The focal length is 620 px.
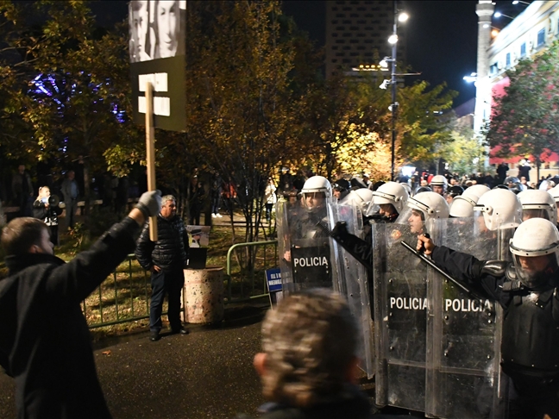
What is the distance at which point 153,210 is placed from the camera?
3199 millimetres

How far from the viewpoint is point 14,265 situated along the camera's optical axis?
3.14 meters

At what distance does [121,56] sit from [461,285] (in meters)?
10.0

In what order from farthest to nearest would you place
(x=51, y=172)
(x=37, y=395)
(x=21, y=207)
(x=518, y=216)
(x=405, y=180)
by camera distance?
(x=405, y=180) → (x=51, y=172) → (x=21, y=207) → (x=518, y=216) → (x=37, y=395)

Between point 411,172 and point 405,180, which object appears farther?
point 411,172

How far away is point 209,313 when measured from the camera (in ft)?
28.7

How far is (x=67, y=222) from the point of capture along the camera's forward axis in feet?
54.1

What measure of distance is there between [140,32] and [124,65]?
312 inches

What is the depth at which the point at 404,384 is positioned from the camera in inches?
184

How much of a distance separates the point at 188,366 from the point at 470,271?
3860mm

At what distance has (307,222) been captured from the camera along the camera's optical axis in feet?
21.9

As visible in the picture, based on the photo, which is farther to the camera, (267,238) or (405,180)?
(405,180)

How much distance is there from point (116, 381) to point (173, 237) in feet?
6.69

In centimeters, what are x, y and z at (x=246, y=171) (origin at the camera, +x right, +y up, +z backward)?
(-59, 68, -1092)

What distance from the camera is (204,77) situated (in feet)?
35.5

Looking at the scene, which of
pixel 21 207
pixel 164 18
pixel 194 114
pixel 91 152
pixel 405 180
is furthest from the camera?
pixel 405 180

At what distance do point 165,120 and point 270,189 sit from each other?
10441mm

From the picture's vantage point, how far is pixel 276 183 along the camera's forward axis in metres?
12.1

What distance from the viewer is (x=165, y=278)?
7.97 metres

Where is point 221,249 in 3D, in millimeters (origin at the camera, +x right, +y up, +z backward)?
(-1405, -969, -14952)

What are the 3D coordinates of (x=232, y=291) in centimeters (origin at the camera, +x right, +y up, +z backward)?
(-81, -141, -1062)

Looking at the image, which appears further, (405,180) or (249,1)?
(405,180)

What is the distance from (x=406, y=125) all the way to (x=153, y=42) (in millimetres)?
34499
